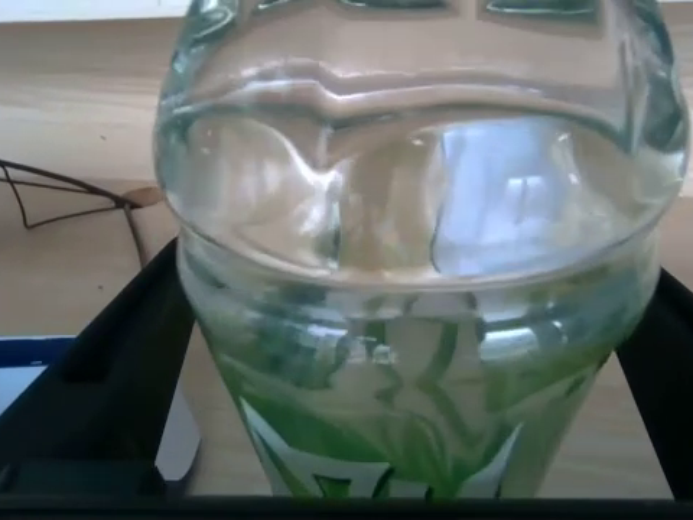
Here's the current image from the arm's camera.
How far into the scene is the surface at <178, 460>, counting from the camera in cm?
around 19.0 centimetres
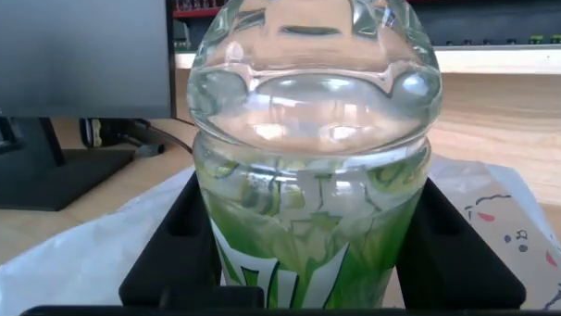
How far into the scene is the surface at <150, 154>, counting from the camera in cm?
around 55.0 centimetres
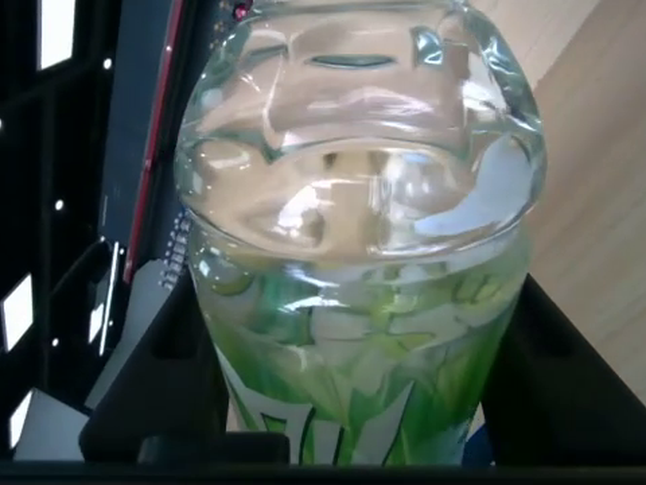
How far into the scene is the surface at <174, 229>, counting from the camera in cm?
around 210.8 centimetres
